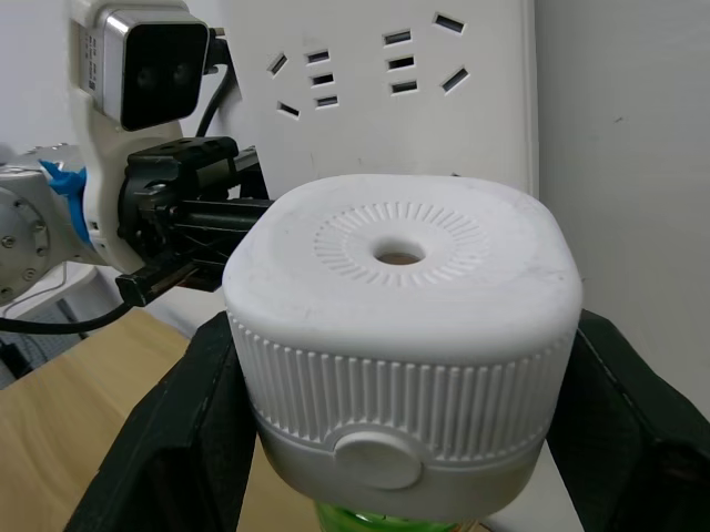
Operator: Tell me the distance from the viewpoint to the point at (x=330, y=89). Answer in cm.
Robot: 12.7cm.
Operator: Which is further into the scene, the point at (x=462, y=53) or the point at (x=182, y=274)?
Robot: The point at (x=182, y=274).
Operator: How far apart are the point at (x=570, y=346) and the point at (x=484, y=432) in real space, point to point (cm)?
Robot: 1.9cm.
